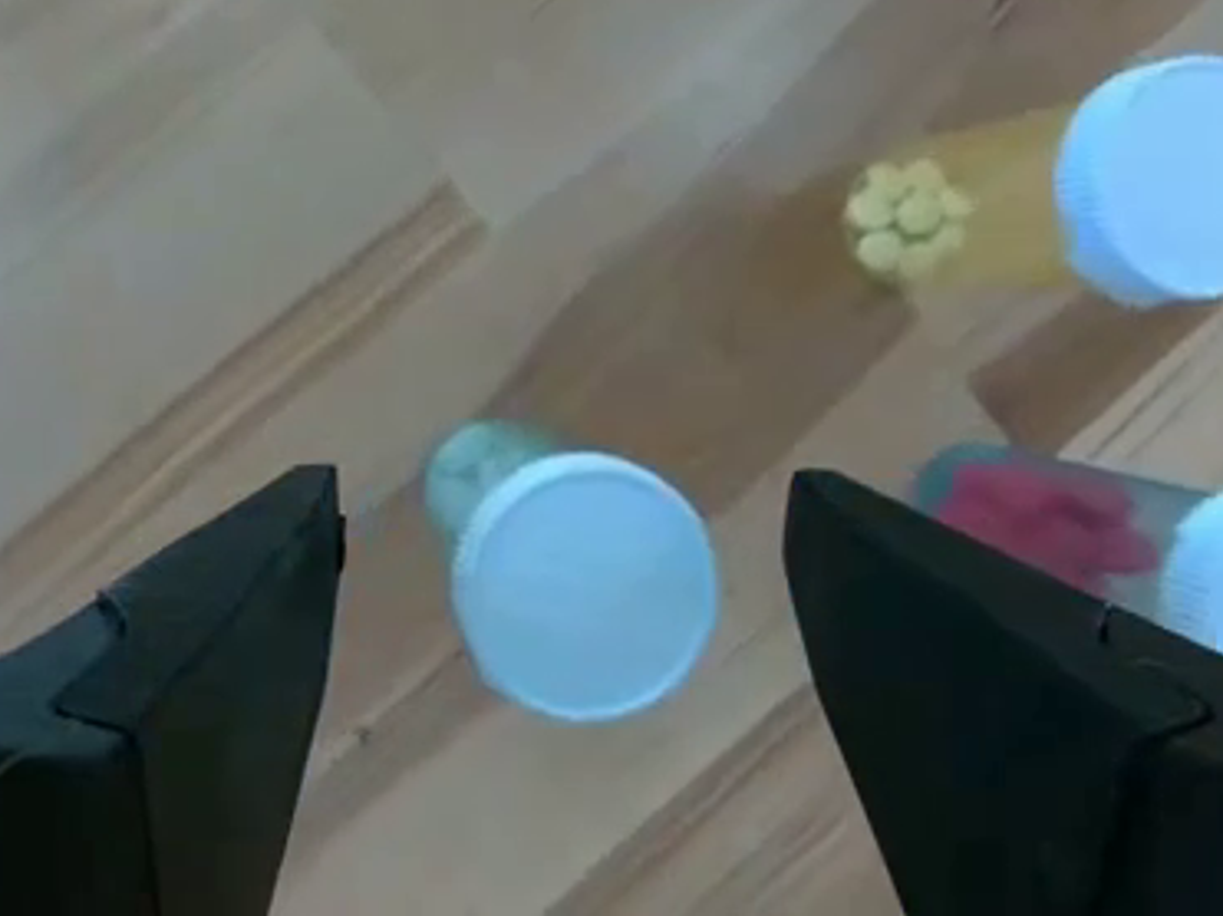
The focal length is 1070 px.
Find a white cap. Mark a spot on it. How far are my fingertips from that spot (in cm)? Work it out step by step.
Where the fingertips would meet: at (584, 522), depth ≈ 11.0 cm
White cap: at (1185, 156), depth ≈ 11.1 cm
Ahead = object depth - fingertip depth = 11.1 - 11.0 = 0.1 cm
Right of the fingertips ≈ 6.3 cm
Down from the fingertips ≈ -3.8 cm
Total distance = sqrt(ahead^2 + right^2 + down^2) = sqrt(0.1^2 + 6.3^2 + (-3.8)^2) = 7.4 cm
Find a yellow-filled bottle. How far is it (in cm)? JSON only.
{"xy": [1132, 196], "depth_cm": 11.1}
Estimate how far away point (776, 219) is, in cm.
17.1
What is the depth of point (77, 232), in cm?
15.5
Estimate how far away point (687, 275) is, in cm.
16.9
